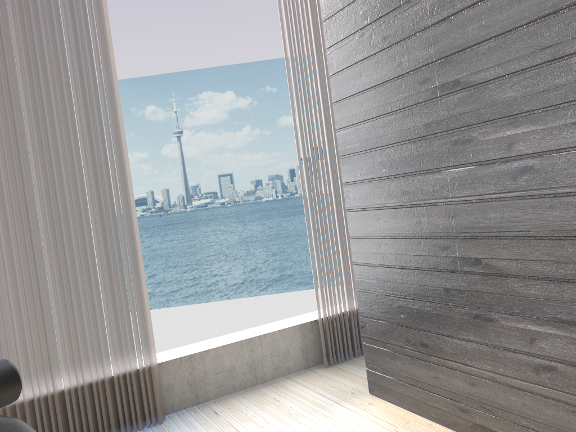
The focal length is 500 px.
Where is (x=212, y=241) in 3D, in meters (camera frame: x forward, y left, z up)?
(31.69, 4.81, -1.63)

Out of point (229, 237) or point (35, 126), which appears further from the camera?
point (229, 237)

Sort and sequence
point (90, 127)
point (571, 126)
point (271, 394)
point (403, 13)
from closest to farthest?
point (571, 126), point (403, 13), point (90, 127), point (271, 394)

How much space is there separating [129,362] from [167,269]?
30384mm

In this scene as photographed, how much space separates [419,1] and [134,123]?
3176cm

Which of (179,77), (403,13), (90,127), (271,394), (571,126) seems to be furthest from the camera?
(179,77)

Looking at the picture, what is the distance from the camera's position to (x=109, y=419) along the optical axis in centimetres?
227

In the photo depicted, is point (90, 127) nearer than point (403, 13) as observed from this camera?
No

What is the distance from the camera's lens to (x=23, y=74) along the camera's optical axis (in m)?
2.16

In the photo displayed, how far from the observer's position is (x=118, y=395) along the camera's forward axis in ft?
7.43

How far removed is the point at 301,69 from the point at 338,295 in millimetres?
1299

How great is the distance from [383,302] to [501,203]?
0.77 metres

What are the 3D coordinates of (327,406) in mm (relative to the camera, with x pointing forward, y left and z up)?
(2303, -181, -882)

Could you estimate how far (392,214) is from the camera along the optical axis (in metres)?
2.08

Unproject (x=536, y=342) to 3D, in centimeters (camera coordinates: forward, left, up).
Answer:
(157, -78, -40)

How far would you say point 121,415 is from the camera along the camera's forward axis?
2.27 m

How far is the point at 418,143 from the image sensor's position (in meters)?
1.90

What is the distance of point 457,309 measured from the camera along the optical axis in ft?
6.03

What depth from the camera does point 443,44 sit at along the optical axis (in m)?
1.73

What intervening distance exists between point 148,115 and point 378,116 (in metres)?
31.3

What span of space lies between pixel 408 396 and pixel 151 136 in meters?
31.3

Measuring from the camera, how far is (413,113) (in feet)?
6.24
